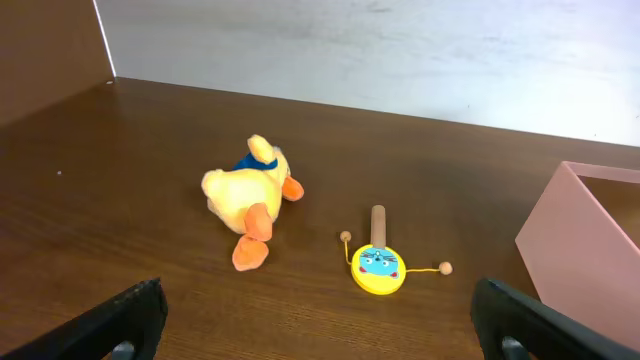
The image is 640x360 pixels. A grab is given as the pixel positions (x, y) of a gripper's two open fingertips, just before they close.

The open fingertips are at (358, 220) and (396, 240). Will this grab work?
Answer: Yes

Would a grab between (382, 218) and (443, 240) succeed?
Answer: No

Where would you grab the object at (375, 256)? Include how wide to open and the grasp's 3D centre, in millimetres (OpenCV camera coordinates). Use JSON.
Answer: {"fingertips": [[339, 249], [422, 274]], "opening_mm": 82, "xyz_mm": [56, 77, 312]}

